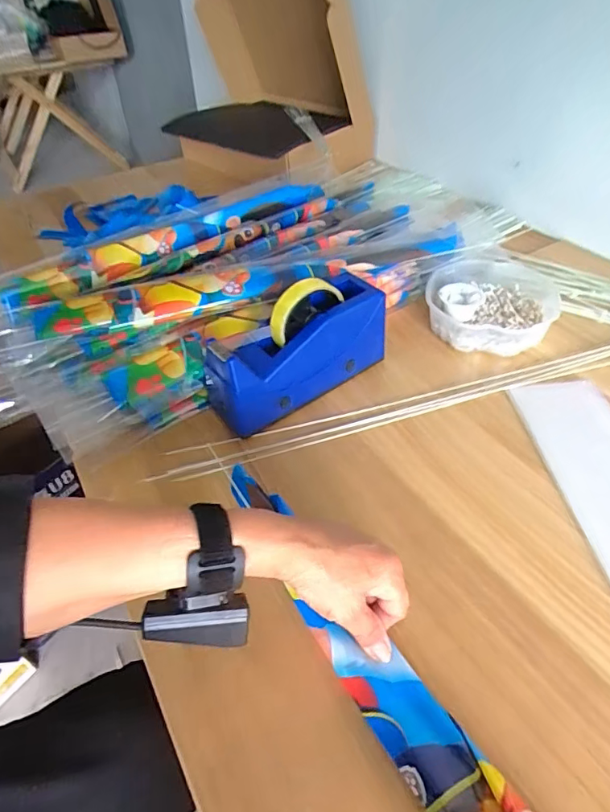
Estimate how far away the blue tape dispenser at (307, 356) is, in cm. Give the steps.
Edge pixels: (210, 400), (385, 296)
Real size ≈ 21.8 cm
Apparent size = √((385 - 210)² + (400 - 296)²) = 204 px
Focal length ≈ 490 px
Distance from the camera = focal length · real size / apparent size = 490 · 21.8 / 204 = 52.4 cm
